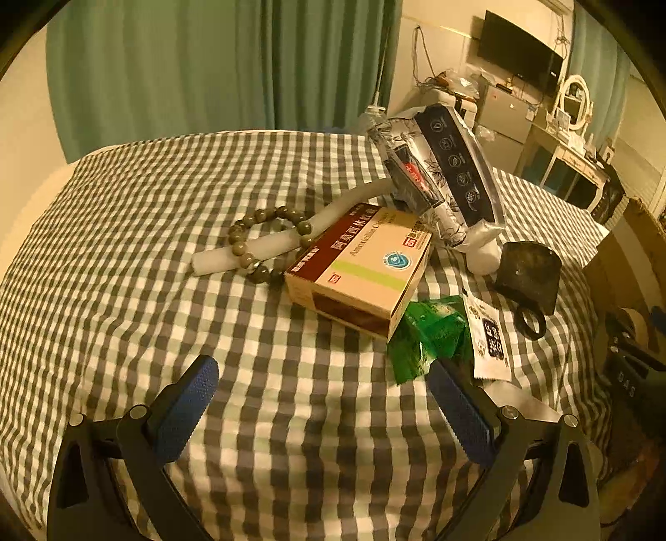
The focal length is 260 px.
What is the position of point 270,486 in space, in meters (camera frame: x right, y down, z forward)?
(-0.028, 0.107, 0.103)

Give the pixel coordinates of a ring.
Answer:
(522, 322)

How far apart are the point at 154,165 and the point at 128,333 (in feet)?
0.871

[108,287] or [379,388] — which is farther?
[108,287]

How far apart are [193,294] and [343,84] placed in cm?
189.2

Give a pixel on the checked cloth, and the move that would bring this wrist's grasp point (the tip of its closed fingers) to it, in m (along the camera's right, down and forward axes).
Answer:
[125, 233], offset (-0.210, -0.089, 0.081)

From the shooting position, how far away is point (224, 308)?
172 mm

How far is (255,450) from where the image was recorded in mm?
115

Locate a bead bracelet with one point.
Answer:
[267, 241]

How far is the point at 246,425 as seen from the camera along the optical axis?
0.406 feet

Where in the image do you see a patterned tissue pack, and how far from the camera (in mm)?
(441, 167), 167 mm

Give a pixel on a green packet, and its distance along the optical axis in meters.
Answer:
(429, 333), 0.147 meters

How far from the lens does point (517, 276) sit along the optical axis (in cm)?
17.3

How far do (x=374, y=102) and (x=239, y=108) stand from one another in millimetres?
934

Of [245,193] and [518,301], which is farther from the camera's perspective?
[245,193]

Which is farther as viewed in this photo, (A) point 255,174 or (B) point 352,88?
(B) point 352,88

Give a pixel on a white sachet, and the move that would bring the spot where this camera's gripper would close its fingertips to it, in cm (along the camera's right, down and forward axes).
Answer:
(489, 337), offset (11.7, 0.2, 1.8)

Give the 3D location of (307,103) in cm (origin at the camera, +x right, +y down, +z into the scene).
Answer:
(-11.1, -133.3, 154.3)

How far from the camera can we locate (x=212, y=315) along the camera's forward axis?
168 millimetres

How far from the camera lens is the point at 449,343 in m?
0.143

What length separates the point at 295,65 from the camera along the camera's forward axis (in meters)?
1.307

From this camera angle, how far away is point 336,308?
15.6 cm

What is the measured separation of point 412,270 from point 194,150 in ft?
1.122
